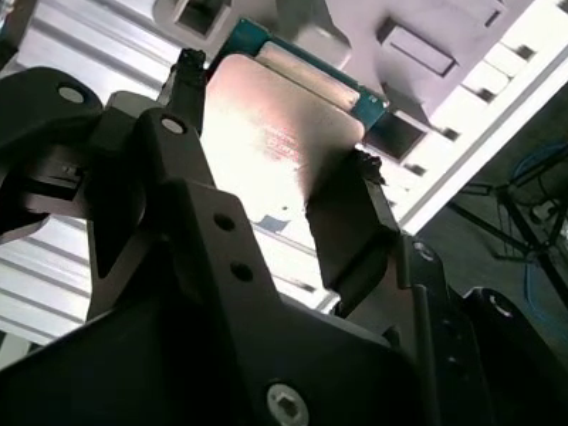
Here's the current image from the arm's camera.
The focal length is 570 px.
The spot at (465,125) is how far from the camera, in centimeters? 45.3 cm.
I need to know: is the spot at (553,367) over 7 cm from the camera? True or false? True.
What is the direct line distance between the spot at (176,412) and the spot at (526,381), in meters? 0.068 m.
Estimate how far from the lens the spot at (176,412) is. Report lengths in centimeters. 6.4 cm.
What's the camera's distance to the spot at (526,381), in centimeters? 10.5 cm.
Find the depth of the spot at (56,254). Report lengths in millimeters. 513 mm.
